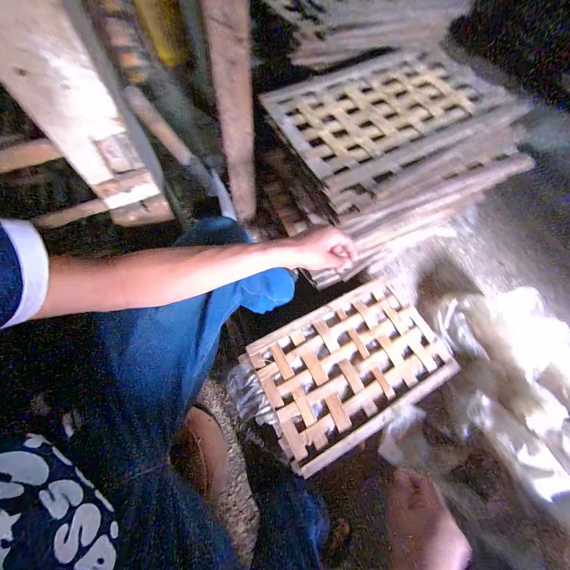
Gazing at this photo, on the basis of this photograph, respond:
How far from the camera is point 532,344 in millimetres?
723

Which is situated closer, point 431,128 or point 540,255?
point 431,128

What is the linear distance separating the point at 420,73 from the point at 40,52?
816 millimetres

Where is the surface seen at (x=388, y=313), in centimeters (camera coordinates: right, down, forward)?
(33.6, 9.1, 79.2)

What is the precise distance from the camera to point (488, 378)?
28.35 inches

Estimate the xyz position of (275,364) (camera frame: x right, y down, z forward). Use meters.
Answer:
(-0.026, 0.228, 0.703)

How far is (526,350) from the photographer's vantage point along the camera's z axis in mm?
721

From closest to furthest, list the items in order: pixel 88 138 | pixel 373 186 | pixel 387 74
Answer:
pixel 88 138 → pixel 373 186 → pixel 387 74

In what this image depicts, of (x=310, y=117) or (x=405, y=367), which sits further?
(x=405, y=367)

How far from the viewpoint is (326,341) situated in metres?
0.74

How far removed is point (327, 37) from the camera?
65.4cm

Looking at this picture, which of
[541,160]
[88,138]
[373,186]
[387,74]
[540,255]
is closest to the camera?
[88,138]

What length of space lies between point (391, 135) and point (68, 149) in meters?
0.60

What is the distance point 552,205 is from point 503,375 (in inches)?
28.13

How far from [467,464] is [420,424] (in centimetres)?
12.6

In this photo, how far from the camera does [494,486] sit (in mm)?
607

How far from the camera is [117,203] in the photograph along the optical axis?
0.36 meters

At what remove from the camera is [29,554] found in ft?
0.65

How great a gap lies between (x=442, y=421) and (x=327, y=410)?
13.21 inches

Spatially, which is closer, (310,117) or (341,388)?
(310,117)

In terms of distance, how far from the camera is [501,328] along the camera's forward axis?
0.76 meters

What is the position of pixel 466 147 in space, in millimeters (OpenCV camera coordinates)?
(431, -326, 581)

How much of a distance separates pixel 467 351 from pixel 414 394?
256 millimetres
